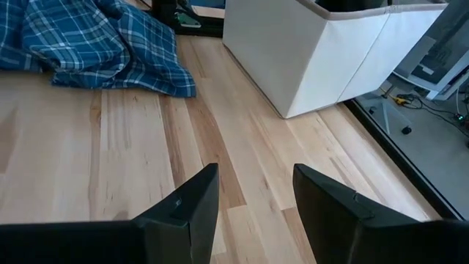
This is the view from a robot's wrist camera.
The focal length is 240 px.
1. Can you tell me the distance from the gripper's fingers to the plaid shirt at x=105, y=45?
About 39.3 centimetres.
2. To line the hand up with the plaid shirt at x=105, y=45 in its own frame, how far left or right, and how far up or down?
Left 23.0 centimetres, then up 5.5 centimetres.
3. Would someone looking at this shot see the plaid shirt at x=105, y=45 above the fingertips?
Yes.
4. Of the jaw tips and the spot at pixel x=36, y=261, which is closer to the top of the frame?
The jaw tips.
